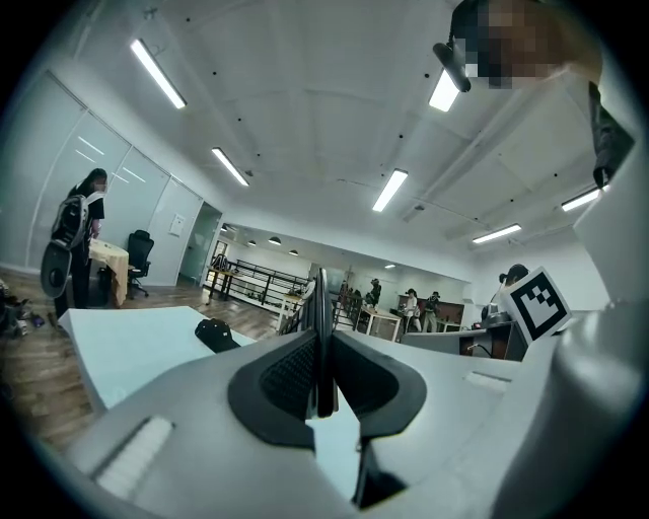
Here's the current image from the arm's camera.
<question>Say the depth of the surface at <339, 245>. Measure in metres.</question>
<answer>4.172 m.</answer>
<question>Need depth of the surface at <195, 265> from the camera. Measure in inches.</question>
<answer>147.0 in.</answer>
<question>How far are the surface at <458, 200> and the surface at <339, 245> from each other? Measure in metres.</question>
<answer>3.131 m.</answer>
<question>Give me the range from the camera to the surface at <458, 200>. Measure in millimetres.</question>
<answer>2610 mm.</answer>
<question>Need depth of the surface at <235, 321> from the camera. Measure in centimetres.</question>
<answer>247.9 cm.</answer>
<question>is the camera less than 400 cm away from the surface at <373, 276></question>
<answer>No.</answer>
